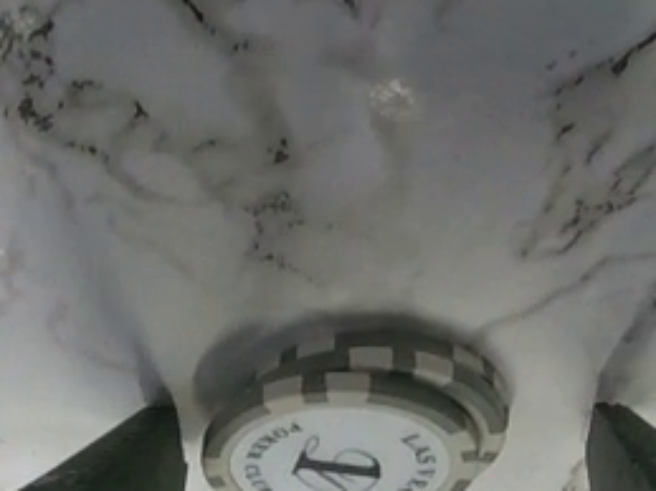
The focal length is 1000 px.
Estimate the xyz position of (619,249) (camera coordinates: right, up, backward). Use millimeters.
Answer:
(37, 0, -123)

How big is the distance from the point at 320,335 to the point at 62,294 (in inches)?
1.33

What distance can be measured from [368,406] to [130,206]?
4.0 cm

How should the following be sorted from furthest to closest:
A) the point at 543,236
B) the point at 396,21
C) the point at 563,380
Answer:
the point at 563,380
the point at 543,236
the point at 396,21

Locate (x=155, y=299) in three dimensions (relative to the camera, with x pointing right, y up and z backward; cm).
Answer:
(-2.2, -0.7, -13.1)

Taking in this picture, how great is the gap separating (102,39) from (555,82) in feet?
0.151

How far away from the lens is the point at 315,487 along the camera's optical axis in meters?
0.147

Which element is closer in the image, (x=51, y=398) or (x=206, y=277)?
(x=206, y=277)

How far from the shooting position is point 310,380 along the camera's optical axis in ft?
0.430

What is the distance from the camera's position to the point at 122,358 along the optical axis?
141 millimetres

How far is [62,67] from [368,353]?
0.053 m

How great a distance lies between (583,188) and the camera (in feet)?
0.377

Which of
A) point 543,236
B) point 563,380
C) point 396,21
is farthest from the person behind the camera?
point 563,380

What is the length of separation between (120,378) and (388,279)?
0.043 metres

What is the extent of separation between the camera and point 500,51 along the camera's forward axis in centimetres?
10.1

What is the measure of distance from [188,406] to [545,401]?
2.11 inches

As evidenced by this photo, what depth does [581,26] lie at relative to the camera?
9.8 centimetres

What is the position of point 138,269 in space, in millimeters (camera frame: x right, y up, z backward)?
(-23, -3, -127)

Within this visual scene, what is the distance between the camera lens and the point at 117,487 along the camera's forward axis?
12.1 centimetres

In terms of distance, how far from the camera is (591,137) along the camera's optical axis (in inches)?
4.29

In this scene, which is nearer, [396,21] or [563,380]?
[396,21]

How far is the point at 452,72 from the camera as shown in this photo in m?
0.103
